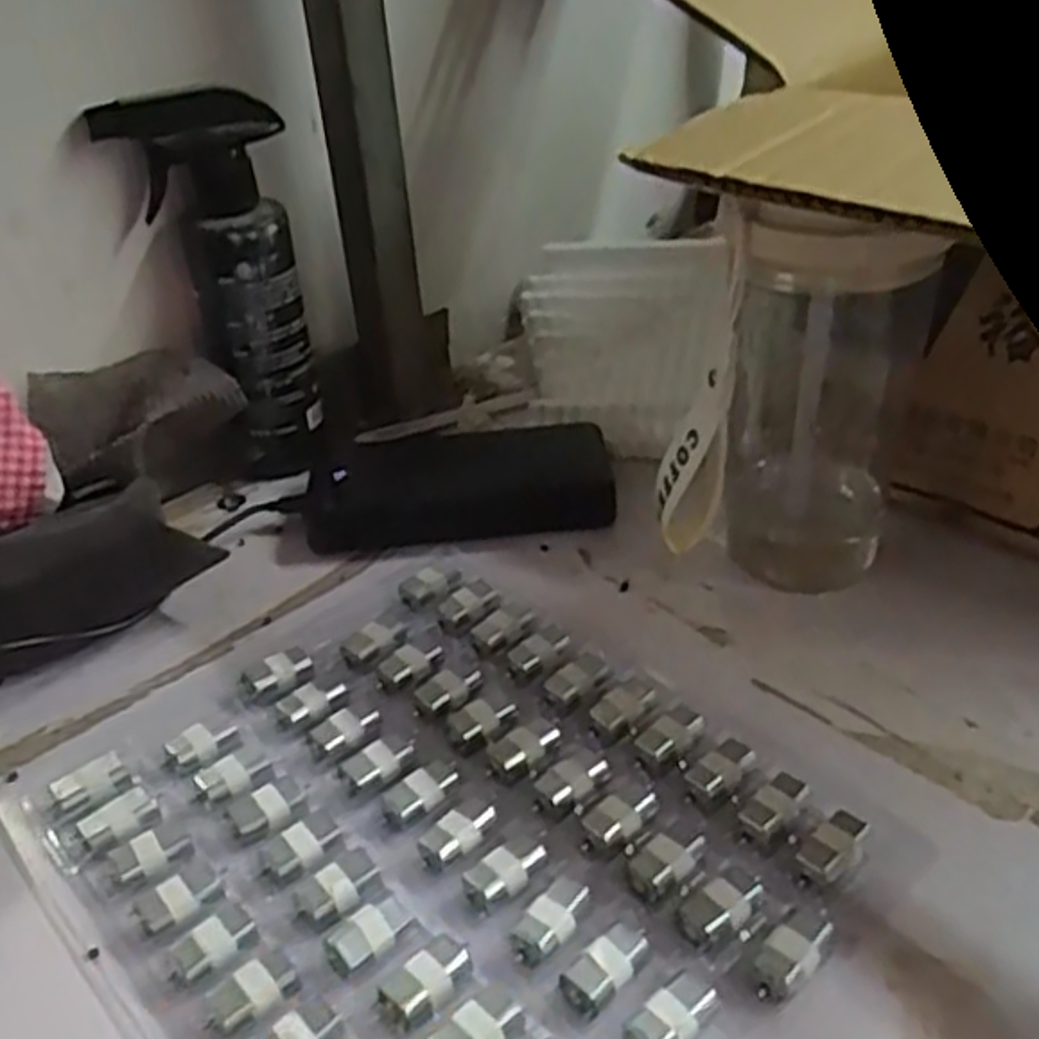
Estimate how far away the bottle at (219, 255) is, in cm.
56.3
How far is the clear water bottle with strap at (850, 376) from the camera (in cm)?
45.6
